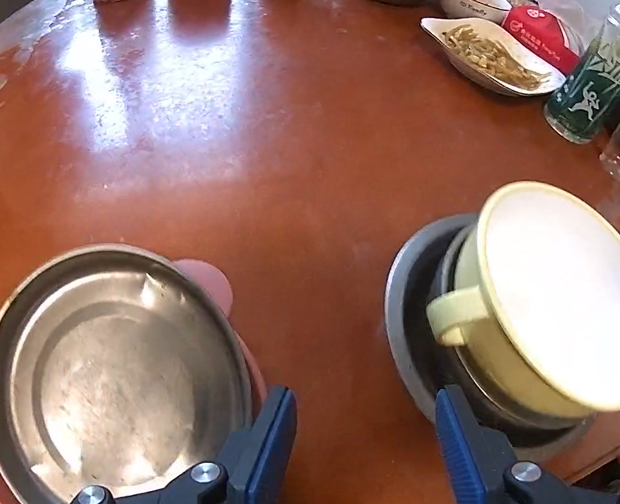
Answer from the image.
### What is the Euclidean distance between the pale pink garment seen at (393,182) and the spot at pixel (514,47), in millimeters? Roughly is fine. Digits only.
not in view

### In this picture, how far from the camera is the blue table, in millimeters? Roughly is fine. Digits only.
blue table not found

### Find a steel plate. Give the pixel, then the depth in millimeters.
(115,372), 168 mm

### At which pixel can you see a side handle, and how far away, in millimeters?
(454,314), 134 mm

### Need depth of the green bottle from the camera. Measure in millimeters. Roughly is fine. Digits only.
310

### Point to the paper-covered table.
paper-covered table not visible

